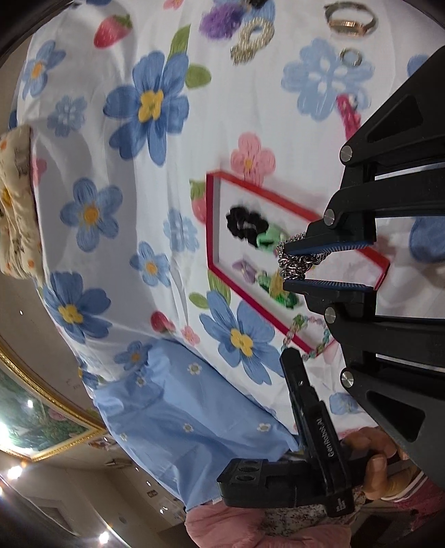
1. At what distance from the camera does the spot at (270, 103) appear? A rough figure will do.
202 millimetres
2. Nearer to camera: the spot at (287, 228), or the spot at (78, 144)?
The spot at (287, 228)
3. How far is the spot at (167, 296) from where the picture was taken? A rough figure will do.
623 millimetres
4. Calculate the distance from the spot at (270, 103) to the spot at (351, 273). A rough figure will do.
238 millimetres
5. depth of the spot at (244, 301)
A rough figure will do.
434 millimetres
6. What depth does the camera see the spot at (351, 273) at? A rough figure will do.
234 millimetres
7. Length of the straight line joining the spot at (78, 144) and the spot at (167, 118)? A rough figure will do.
236 millimetres
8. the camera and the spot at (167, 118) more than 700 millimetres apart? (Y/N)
N
